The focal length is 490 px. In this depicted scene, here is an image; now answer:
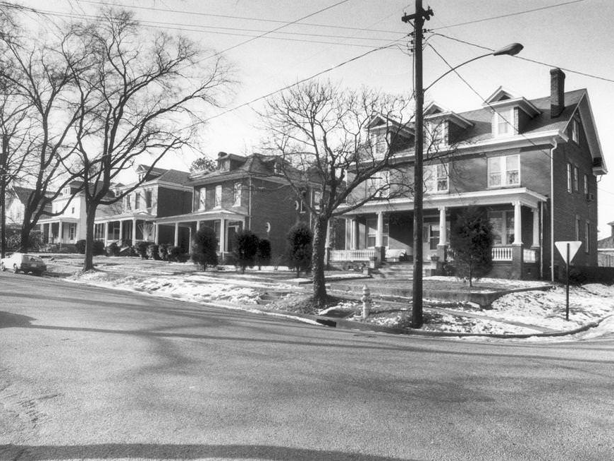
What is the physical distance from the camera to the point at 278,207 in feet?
127

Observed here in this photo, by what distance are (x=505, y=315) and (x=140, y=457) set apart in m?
13.8

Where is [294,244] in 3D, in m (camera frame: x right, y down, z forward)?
(-0.62, 0.69, 23.68)

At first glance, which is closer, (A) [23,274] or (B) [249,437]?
(B) [249,437]

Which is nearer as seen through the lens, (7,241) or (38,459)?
(38,459)

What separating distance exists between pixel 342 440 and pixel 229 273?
22503 mm

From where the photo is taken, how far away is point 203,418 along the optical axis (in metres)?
4.41

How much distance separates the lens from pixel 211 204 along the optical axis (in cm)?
3906

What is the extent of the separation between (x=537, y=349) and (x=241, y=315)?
720cm

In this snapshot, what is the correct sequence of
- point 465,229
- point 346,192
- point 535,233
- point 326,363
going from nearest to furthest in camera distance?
1. point 326,363
2. point 346,192
3. point 465,229
4. point 535,233

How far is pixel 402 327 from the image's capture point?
43.4ft

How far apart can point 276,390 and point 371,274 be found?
2022 cm

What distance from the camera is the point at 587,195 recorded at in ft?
98.8

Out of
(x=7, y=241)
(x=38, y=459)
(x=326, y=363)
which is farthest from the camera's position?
(x=7, y=241)

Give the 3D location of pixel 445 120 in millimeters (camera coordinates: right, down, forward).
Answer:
(7005, -5547, 24557)

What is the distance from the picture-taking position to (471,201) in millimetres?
24176

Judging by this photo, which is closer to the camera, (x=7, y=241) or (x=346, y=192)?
(x=346, y=192)

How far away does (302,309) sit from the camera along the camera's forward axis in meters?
15.8

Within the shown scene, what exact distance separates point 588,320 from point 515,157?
39.4ft

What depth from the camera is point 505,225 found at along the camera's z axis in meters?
25.9

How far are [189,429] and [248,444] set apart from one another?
24.1 inches

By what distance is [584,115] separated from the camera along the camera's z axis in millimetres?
29872

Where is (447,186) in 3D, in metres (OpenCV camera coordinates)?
(7.80, -2.42, 26.94)
